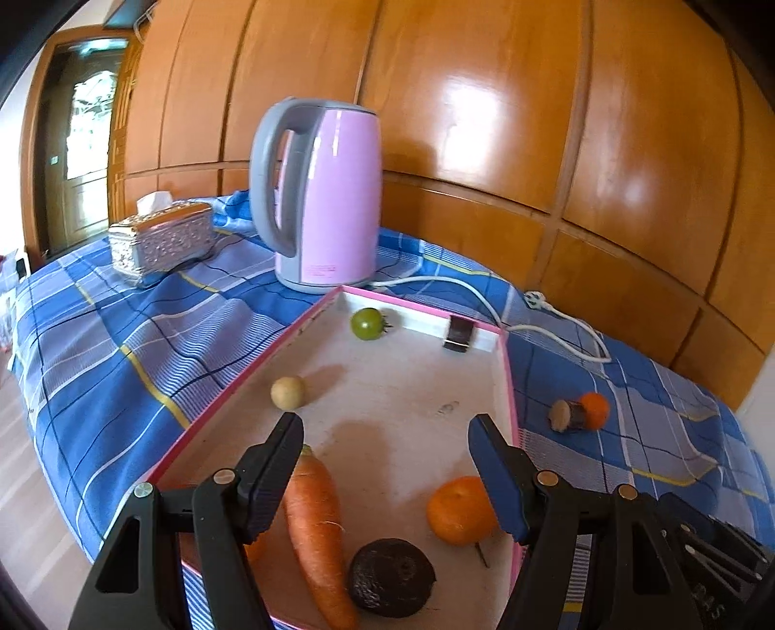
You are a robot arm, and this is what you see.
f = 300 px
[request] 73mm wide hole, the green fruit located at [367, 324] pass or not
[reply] Yes.
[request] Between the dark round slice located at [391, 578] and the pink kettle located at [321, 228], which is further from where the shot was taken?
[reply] The pink kettle.
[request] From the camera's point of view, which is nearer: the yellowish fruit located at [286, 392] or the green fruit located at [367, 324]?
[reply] The yellowish fruit.
